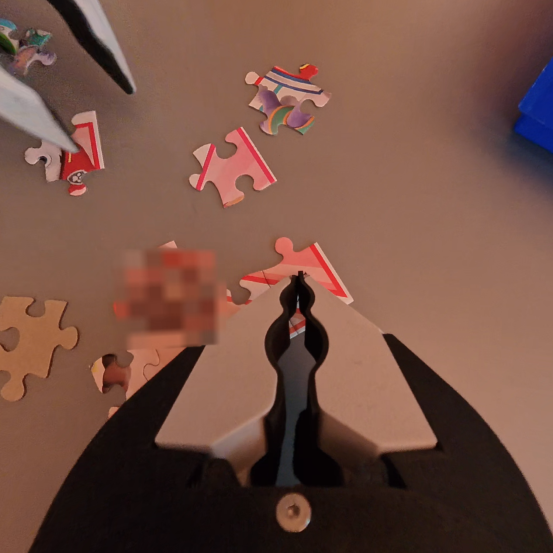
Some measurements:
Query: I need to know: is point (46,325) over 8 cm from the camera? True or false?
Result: true
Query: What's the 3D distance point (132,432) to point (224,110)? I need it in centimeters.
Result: 18.3
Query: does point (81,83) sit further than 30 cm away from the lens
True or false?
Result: false
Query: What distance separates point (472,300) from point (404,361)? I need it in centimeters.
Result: 9.3
